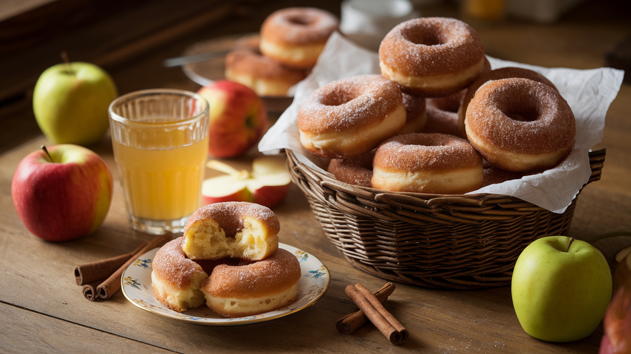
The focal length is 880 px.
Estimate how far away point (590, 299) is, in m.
0.62
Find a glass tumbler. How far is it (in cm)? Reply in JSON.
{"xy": [160, 156], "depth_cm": 76.8}
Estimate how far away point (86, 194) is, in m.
0.75
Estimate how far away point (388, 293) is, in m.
0.68
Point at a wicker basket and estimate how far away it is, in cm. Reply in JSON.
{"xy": [429, 230], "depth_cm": 66.8}
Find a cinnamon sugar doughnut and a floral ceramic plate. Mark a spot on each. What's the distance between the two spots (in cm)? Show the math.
Cinnamon sugar doughnut: at (520, 125), depth ≈ 68.1 cm
Floral ceramic plate: at (208, 317), depth ≈ 63.8 cm
Gap in the image plane ≈ 27.4 cm
Depth gap = 68.1 - 63.8 = 4.3 cm
Straight-line distance = √(gap in the image plane² + depth gap²) = √(27.4² + 4.3²) = 27.7 cm
